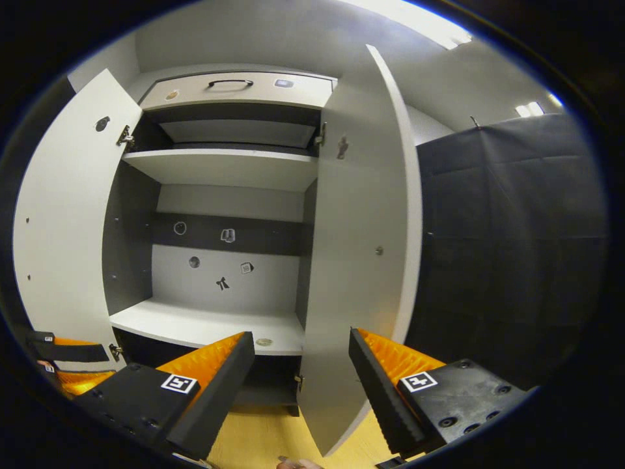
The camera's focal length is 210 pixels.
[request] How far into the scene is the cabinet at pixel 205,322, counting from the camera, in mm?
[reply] about 463mm
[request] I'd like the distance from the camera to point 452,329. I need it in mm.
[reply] about 762mm
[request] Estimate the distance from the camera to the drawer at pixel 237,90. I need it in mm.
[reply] about 382mm
